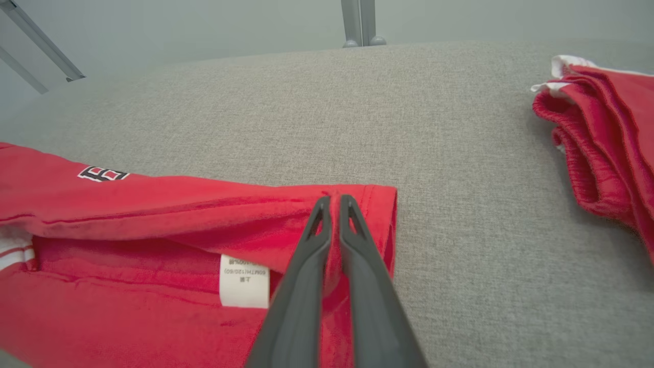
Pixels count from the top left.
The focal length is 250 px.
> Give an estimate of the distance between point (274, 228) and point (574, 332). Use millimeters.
Roughly 160 millimeters in a straight line.
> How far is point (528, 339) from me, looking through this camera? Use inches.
4.6 inches.
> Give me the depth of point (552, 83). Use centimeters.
Point (552, 83) sits about 16.6 centimeters away.
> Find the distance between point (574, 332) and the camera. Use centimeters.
Roughly 11.5 centimeters.
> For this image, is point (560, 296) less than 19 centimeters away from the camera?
Yes.
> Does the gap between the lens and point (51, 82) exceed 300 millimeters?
Yes.
